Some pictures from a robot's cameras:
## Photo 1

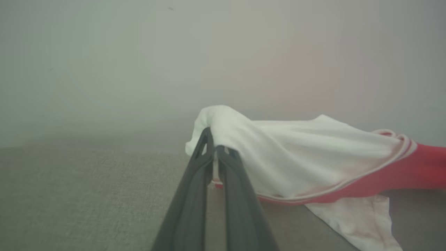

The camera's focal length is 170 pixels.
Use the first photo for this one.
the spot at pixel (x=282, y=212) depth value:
8 inches.
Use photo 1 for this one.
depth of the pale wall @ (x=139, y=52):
12 inches.
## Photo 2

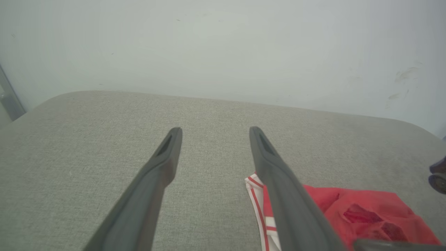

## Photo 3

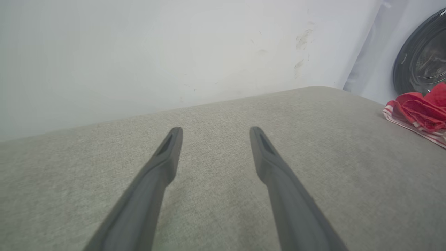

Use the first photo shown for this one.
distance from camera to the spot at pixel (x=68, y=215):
6 inches.
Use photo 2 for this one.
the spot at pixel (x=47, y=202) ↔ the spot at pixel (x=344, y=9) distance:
31 inches.
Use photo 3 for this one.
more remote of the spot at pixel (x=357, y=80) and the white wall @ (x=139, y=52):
The spot at pixel (x=357, y=80).
